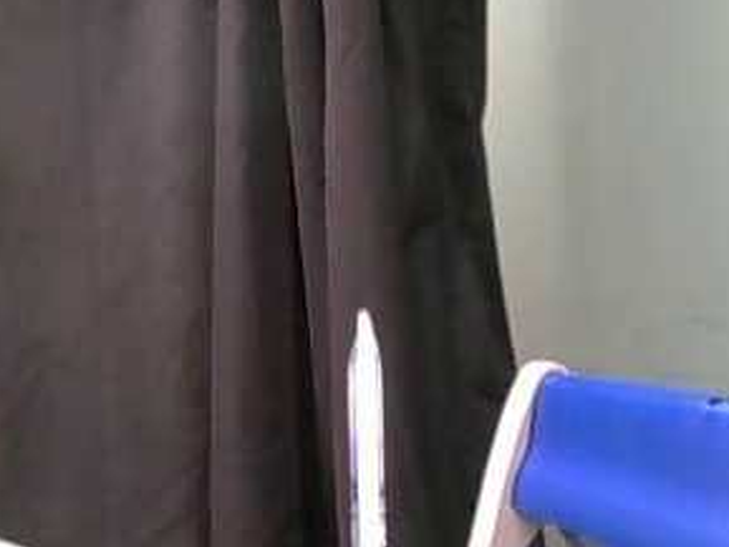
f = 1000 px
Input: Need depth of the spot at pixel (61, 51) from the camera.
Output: Roughly 117.1cm.
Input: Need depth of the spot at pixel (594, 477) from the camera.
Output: Roughly 43.1cm.
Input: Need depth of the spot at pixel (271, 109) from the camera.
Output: Roughly 103.2cm.
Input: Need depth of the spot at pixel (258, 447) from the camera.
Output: Roughly 99.6cm.
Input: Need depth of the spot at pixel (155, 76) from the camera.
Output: Roughly 114.8cm.
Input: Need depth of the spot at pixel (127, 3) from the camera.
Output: Roughly 116.9cm.
